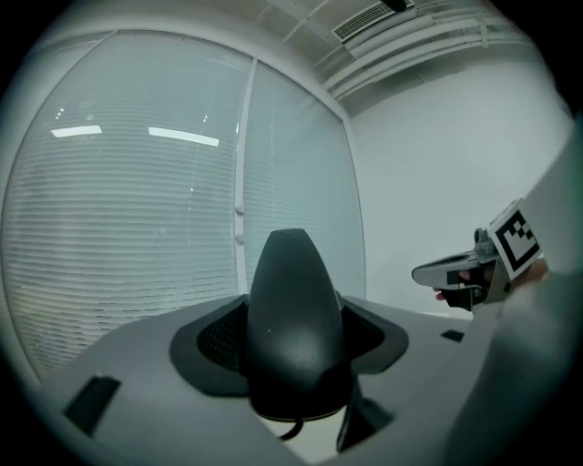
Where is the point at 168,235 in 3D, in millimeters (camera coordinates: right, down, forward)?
(-370, 11, 331)

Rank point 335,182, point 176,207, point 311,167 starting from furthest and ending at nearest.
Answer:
point 335,182 → point 311,167 → point 176,207

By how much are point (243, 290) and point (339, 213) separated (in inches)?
29.58

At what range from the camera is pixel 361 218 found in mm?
1147

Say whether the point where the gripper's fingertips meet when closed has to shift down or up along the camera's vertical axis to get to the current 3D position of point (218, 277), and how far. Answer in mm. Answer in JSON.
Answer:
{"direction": "down", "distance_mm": 100}

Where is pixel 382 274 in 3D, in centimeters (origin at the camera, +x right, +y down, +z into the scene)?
(85.9, 41.2, 114.7)

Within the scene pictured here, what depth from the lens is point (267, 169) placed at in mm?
571

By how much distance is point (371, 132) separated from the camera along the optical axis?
47.90 inches

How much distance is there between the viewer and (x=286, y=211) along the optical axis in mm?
621

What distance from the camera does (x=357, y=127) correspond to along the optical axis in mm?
1330

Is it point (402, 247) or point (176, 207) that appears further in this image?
point (402, 247)

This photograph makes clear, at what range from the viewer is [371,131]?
1214 mm

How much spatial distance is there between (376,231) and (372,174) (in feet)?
1.952

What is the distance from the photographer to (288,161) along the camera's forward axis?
0.654 metres

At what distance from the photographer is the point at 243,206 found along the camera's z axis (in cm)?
49.1

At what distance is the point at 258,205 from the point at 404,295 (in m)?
1.408

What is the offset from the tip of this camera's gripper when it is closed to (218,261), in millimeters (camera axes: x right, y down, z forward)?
(-256, 48, 313)

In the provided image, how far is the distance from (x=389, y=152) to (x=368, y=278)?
4.269 feet

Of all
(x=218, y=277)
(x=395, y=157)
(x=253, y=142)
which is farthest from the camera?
(x=395, y=157)

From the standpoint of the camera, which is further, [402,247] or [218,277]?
[402,247]

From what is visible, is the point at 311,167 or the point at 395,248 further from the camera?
the point at 395,248

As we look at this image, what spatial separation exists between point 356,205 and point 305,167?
2.056 ft

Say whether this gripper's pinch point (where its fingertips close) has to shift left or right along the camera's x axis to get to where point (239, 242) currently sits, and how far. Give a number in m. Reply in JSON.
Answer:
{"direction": "left", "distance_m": 0.197}

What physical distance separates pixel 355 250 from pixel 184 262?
3.518 feet

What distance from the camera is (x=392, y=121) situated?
1026 mm

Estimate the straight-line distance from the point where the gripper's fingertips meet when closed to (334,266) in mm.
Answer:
771

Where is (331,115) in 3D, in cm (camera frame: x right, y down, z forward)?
(37.4, -112.2, 106.1)
